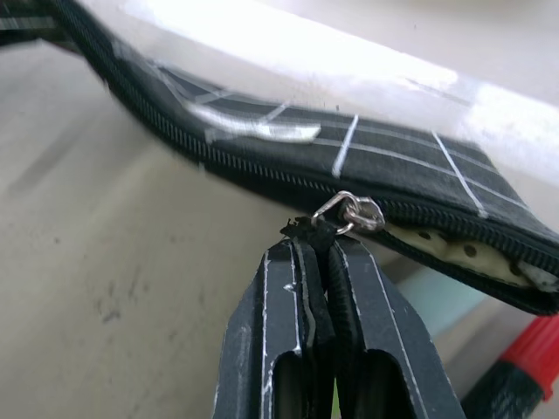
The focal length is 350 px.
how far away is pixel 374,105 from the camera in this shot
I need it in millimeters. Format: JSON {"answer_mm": 196}
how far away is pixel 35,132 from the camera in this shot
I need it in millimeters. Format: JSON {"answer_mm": 200}
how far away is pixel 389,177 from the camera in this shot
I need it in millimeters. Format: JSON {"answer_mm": 99}
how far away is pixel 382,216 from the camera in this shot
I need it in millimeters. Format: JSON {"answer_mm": 90}
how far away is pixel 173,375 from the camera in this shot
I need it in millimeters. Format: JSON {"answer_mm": 139}
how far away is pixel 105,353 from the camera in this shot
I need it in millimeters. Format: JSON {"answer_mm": 146}
